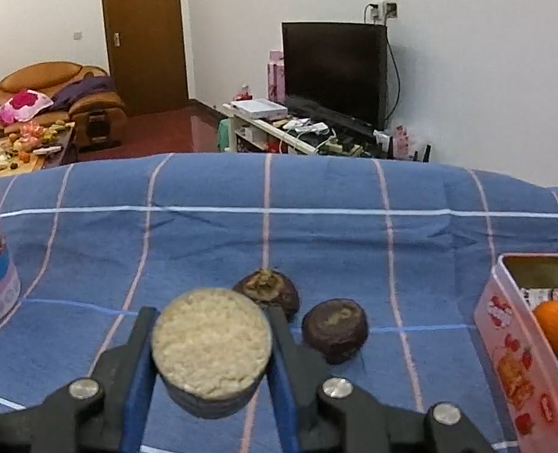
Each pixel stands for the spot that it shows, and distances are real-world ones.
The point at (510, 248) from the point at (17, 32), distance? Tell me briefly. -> About 4.365 meters apart.
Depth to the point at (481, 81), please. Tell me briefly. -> 1.123 meters from the camera.
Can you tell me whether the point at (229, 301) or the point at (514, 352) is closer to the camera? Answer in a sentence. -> The point at (229, 301) is closer to the camera.
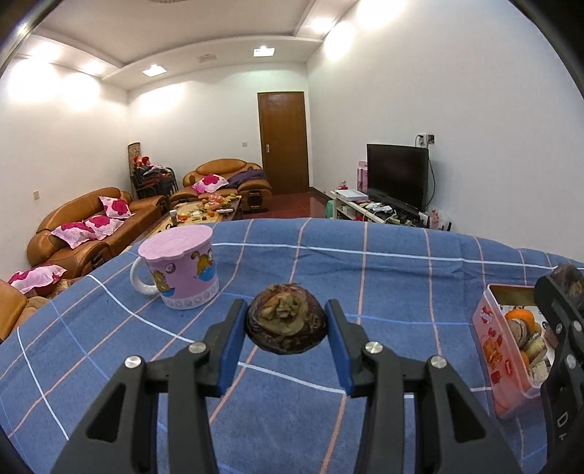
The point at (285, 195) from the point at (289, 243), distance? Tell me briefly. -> About 4.041 meters apart.
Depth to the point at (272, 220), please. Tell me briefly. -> 0.353 meters from the camera.
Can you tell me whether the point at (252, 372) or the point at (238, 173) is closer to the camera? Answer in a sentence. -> The point at (252, 372) is closer to the camera.
